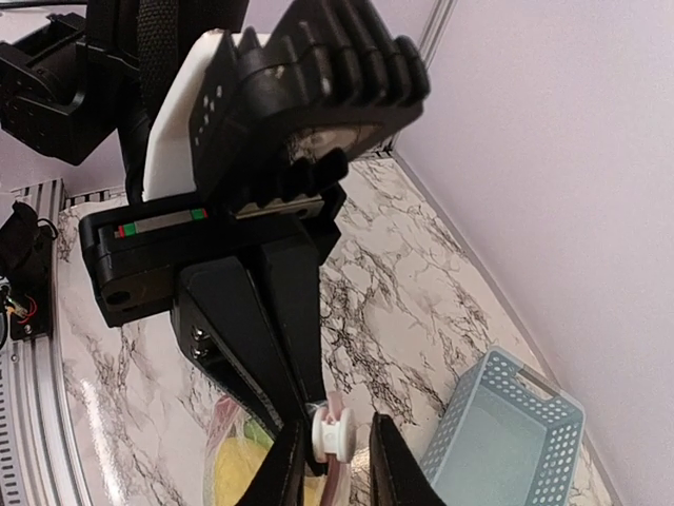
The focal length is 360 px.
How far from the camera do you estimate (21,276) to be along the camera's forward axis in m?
0.37

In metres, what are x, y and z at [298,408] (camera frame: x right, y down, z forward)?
(-0.009, 0.049, 0.105)

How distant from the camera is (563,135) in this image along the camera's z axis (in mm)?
480

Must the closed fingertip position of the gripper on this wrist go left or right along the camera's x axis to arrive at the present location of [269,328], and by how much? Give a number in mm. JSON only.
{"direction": "left", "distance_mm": 21}

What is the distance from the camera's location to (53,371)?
0.36 metres

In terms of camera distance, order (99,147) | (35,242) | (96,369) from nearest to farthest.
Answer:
1. (96,369)
2. (35,242)
3. (99,147)

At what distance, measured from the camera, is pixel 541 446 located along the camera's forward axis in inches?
17.79

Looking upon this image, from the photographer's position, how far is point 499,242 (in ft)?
2.12

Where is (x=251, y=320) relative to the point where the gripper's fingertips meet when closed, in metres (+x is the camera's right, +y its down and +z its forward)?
(-0.026, -0.030, 0.012)

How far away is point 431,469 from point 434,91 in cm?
69.8

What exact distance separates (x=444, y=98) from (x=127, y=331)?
0.71 meters

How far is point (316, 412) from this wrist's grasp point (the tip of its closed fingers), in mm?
12

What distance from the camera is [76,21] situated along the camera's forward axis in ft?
0.50

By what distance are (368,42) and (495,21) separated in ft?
2.22

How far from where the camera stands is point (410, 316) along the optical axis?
1.819ft

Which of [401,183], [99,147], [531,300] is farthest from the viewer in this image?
[401,183]

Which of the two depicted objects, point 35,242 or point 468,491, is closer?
point 468,491

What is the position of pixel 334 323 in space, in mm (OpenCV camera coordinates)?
(8, 105, 518)

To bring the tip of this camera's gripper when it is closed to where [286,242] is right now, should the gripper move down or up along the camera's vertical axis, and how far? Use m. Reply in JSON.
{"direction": "up", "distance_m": 0.054}

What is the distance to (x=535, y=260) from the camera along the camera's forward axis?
0.58m

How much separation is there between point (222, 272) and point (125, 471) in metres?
0.39

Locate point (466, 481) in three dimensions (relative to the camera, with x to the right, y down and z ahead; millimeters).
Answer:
(188, 316, 404)

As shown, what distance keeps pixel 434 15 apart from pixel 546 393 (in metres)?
0.74

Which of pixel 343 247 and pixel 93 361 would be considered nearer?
pixel 93 361

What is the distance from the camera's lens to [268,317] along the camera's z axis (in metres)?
0.11

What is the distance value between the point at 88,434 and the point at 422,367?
463 millimetres

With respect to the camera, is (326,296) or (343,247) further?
(343,247)
